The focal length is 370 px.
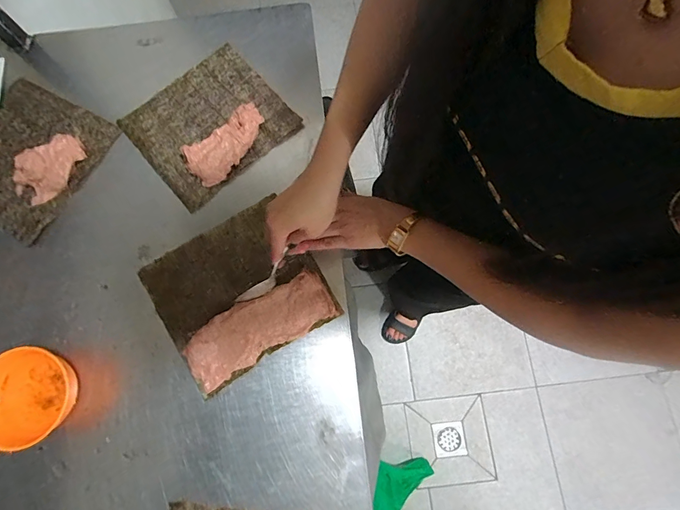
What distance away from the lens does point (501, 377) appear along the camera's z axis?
4.000 feet

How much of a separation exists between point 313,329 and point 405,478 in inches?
35.74

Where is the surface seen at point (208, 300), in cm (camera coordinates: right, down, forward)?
(-16.8, 5.8, 47.1)

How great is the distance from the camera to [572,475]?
3.763 feet

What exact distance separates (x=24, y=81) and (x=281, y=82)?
383 millimetres

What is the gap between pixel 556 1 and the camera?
0.15 metres

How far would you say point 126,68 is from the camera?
56.2 centimetres

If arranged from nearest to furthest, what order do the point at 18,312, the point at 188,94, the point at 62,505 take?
the point at 62,505 → the point at 18,312 → the point at 188,94

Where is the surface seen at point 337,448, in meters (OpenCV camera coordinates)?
(-0.003, 0.223, 0.427)

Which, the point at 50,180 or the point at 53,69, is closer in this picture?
the point at 50,180

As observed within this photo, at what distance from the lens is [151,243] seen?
1.598ft

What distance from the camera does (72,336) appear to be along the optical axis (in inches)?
18.42

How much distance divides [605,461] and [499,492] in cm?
35.0

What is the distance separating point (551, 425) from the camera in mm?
1182

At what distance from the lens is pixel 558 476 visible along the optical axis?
1.15m

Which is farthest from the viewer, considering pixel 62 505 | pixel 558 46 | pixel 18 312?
pixel 18 312

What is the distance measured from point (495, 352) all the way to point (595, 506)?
524 millimetres

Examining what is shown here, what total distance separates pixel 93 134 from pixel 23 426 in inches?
15.03

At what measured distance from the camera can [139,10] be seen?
1.19 metres

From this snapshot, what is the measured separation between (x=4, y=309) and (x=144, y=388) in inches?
8.52

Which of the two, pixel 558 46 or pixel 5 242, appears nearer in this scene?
pixel 558 46

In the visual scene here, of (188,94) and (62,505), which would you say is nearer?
(62,505)

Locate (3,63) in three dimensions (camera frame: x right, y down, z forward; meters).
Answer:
(-0.511, -0.291, 0.561)
